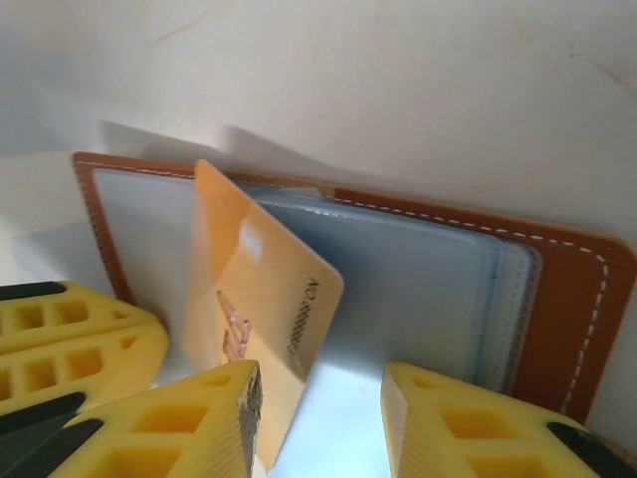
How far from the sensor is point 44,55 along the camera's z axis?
15.3cm

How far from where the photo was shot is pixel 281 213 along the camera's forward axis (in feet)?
0.30

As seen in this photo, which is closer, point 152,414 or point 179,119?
point 152,414

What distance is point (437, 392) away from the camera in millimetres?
74

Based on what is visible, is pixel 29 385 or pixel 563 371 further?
pixel 29 385

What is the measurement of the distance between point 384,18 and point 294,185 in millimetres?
43

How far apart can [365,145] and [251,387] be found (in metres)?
0.06

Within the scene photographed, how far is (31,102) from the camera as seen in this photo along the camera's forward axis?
0.556 ft

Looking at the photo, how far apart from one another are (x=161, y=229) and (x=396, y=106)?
0.271 ft

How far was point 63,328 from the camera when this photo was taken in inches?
5.09

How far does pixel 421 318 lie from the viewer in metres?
0.09

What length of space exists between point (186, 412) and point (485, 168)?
7.2cm

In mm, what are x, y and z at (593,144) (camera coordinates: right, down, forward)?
(46, -16, 64)

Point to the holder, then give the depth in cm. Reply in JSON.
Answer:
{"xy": [577, 299], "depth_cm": 7.1}

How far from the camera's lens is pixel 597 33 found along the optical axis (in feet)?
0.20

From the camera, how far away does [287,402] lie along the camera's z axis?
105 millimetres

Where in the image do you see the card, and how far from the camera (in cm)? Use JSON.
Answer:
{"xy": [259, 299], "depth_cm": 10.0}

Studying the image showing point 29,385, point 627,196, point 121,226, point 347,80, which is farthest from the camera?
point 121,226

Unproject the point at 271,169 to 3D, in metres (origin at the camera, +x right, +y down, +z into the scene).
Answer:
(-0.012, -0.019, 0.105)
